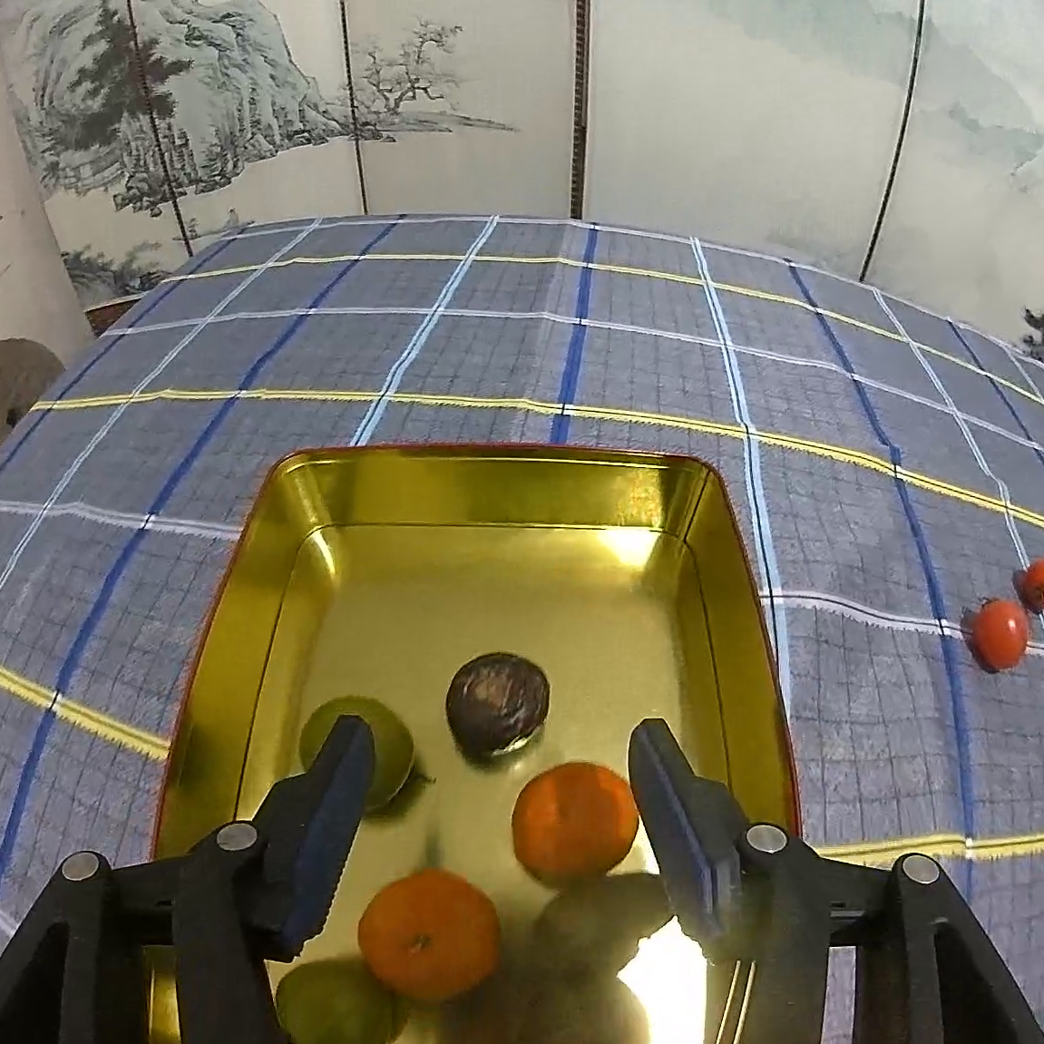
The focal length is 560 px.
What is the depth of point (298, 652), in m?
0.209
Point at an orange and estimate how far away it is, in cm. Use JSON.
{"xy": [574, 822], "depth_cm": 14.5}
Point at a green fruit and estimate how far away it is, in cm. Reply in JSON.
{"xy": [393, 739], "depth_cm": 16.4}
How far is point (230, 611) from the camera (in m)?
0.174
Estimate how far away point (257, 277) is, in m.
0.432
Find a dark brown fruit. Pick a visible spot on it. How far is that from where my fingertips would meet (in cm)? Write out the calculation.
Where the fingertips would meet: pixel (496, 726), depth ≈ 13.1 cm
Dark brown fruit: pixel (498, 698), depth ≈ 17.6 cm
Ahead = object depth − fingertip depth = 17.6 − 13.1 = 4.5 cm
Right of the fingertips ≈ 0.1 cm
Down from the fingertips ≈ 0.3 cm
Distance = √(ahead² + right² + down²) = √(4.5² + 0.1² + 0.3²) = 4.5 cm
